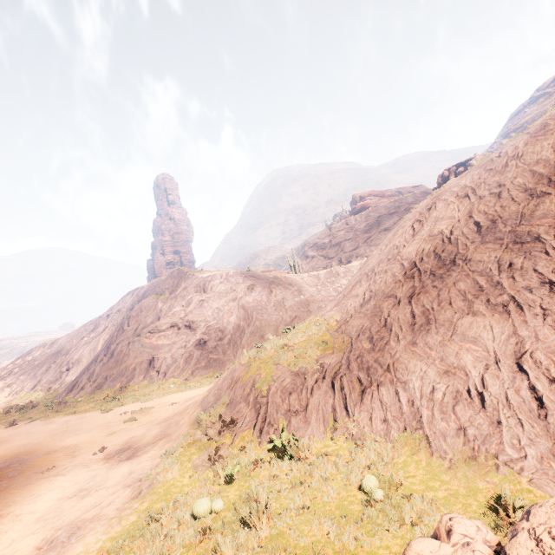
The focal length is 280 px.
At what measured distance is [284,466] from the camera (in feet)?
20.5

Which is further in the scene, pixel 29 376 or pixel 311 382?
pixel 29 376

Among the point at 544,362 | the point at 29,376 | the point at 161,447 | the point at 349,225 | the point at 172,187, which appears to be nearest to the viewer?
the point at 544,362

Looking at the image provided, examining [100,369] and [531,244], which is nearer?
[531,244]

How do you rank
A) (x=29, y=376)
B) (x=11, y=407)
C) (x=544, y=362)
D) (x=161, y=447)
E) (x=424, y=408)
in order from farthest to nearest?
1. (x=29, y=376)
2. (x=11, y=407)
3. (x=161, y=447)
4. (x=424, y=408)
5. (x=544, y=362)

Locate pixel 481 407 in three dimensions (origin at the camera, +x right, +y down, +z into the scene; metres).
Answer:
(4.02, 2.55, 5.46)

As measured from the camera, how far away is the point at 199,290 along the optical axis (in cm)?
2870

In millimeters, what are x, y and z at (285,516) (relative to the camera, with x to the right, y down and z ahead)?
(141, 4093, 4754)

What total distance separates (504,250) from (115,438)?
49.7 ft

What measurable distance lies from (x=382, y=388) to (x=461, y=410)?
1801 millimetres

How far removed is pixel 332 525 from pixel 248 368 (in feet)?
22.3

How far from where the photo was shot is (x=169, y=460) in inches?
302

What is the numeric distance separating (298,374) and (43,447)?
40.4 ft

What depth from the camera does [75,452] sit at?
1073 centimetres

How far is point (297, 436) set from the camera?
24.2 feet

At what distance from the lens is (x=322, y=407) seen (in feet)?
25.2

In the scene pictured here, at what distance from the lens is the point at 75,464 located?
30.9 feet

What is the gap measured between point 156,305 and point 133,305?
1105cm

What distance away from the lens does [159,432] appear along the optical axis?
10.8 meters

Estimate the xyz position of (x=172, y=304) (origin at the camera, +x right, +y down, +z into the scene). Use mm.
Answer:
(-11141, 2889, 29344)

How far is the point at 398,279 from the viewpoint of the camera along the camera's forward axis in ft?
32.9

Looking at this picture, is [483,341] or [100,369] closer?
[483,341]

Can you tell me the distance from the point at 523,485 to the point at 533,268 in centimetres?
473
